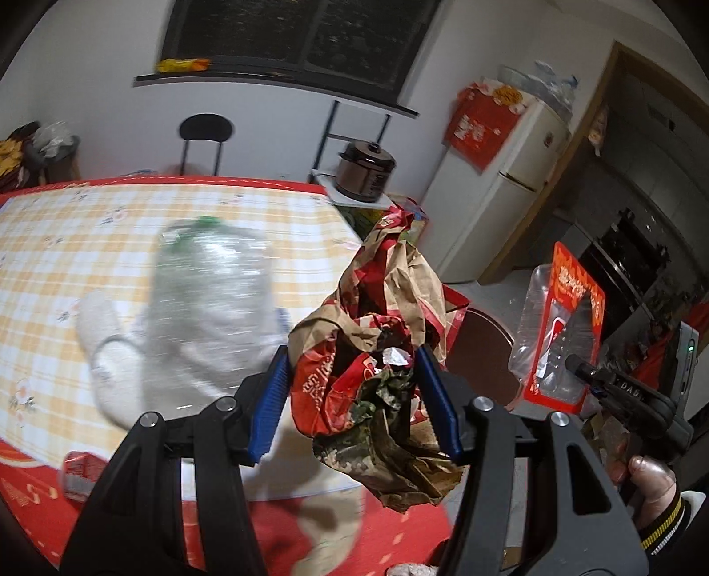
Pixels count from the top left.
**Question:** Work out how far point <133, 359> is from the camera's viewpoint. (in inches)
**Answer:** 7.6

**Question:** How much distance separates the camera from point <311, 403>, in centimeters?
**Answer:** 9.5

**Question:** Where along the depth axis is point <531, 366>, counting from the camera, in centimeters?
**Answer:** 16.8

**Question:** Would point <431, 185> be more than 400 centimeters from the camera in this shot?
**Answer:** No

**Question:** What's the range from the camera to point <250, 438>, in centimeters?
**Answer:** 6.3

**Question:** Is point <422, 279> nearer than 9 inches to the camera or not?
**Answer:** Yes

